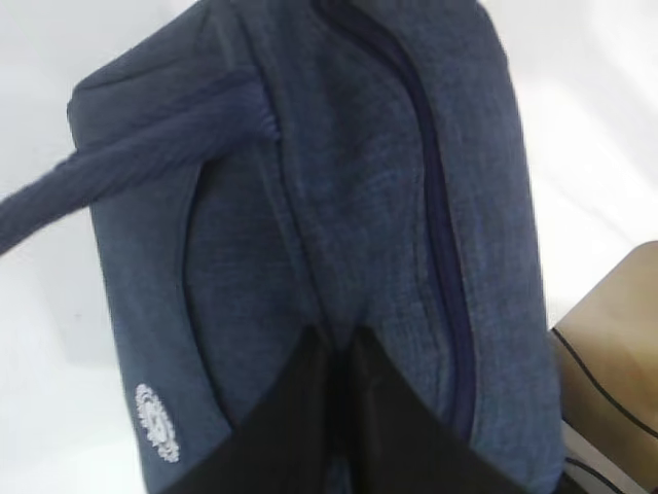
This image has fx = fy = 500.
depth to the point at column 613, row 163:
19 inches
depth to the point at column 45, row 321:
15 inches
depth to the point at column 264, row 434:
3 inches
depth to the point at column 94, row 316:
15 inches
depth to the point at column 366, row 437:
3 inches
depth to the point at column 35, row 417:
14 inches
